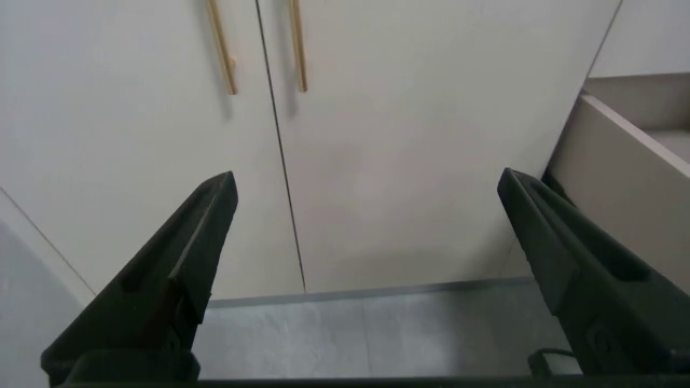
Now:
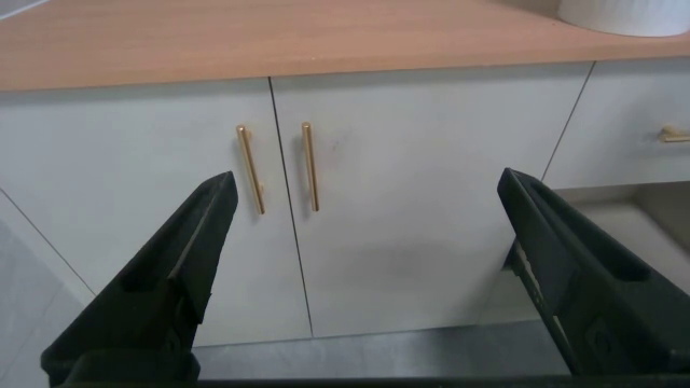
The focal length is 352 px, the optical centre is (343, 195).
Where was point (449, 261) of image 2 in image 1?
[470, 177]
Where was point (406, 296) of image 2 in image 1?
[417, 231]
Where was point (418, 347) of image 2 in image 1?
[428, 309]
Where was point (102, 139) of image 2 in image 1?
out of view
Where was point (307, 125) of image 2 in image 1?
out of view
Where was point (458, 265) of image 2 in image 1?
[482, 185]
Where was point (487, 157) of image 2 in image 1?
[528, 4]
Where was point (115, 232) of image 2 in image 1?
[39, 109]
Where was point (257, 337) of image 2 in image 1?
[236, 285]
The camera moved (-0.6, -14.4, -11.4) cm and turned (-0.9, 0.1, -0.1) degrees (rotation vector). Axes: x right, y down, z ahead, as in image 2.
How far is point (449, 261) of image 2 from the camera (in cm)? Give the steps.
Same point in image 1: (470, 177)
Lens distortion: small
Corrected for the turn = (470, 177) rotated by (0.9, -0.1, 0.1) degrees = (469, 172)
Parallax in y = 172 - 261 = -89 px
Pixels from centre = 172 - 195 = -23 px
Depth = (focal length * move down - pixels from centre * move ahead) / parallax = (352 * (-14.4) - (-23) * (-11.4)) / (-89) = (-5068.8 - 262.2) / (-89) = -5331 / (-89) = 59.9 cm
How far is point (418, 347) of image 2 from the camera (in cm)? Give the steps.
Same point in image 1: (428, 309)
Lens distortion: small
Corrected for the turn = (428, 309) rotated by (0.9, -0.1, 0.1) degrees = (427, 303)
Parallax in y = 303 - 347 = -44 px
Pixels from centre = 303 - 195 = 108 px
Depth = (focal length * move down - pixels from centre * move ahead) / parallax = (352 * (-14.4) - 108 * (-11.4)) / (-44) = (-5068.8 - (-1231.2)) / (-44) = -3837.6 / (-44) = 87.2 cm
